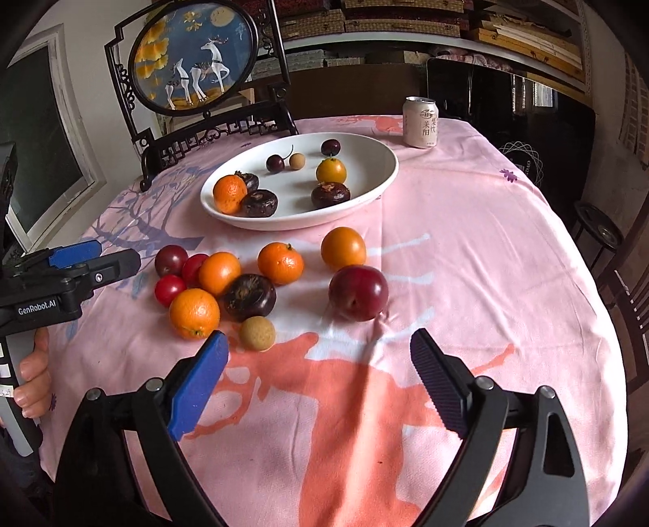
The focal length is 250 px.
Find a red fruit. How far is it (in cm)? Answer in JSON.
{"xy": [359, 291], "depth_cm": 15.6}
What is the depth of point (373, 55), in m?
0.938
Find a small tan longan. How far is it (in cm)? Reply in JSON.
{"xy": [255, 332], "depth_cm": 15.8}
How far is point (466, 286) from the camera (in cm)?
17.9
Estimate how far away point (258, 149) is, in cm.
37.8
